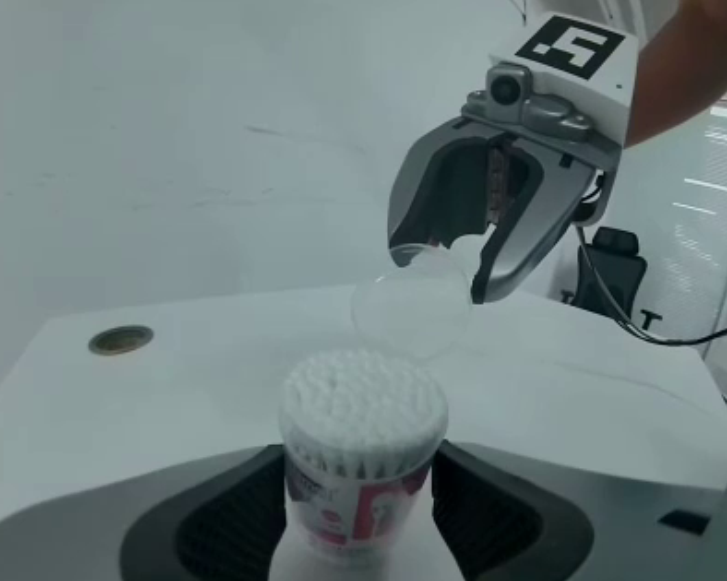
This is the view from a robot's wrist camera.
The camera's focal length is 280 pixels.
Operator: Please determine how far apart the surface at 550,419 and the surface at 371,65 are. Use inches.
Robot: 33.1in
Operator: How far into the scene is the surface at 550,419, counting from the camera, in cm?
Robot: 19.1cm
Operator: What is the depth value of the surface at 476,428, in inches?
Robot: 7.1in
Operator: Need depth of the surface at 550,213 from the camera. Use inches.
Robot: 4.7in
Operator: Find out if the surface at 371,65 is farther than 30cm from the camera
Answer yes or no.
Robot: yes
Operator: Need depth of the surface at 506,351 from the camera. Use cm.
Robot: 30.9cm
